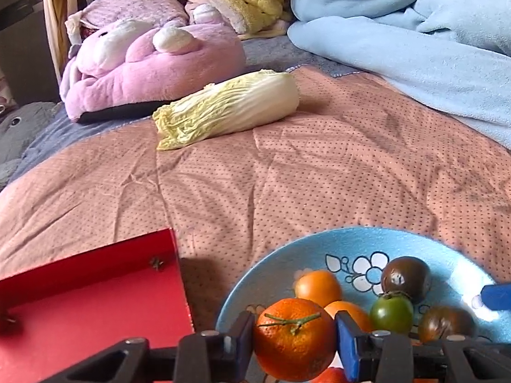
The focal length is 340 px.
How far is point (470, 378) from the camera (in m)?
0.068
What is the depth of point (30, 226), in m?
0.325
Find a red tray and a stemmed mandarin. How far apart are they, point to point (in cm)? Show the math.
Red tray: pixel (71, 301), depth ≈ 24.9 cm
Stemmed mandarin: pixel (294, 339), depth ≈ 13.3 cm
Gap across the image ≈ 19.4 cm
Depth gap = 24.9 − 13.3 = 11.6 cm
Distance = √(gap across the image² + depth gap²) = √(19.4² + 11.6²) = 22.6 cm
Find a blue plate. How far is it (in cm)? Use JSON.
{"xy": [493, 320], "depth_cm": 20.8}
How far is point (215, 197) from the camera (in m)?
0.351
